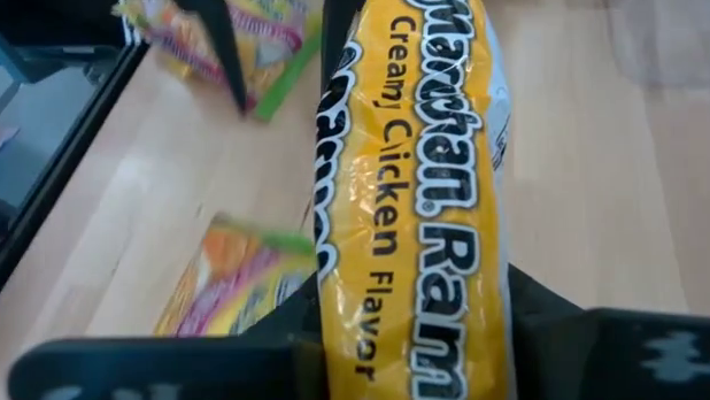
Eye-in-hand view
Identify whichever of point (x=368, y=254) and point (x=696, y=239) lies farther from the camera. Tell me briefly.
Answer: Point (x=696, y=239) is more distant.
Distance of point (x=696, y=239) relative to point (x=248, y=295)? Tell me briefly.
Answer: Estimated: 10.4 in.
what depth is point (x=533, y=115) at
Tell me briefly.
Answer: 11.1 in.
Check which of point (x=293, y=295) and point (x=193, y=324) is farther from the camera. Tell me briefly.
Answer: Looks like point (x=193, y=324).
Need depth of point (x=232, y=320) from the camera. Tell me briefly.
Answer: It's about 7.5 in away.
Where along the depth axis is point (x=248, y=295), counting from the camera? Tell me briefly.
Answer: About 7.8 in.
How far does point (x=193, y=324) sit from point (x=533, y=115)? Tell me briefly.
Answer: The distance is about 10.6 in.
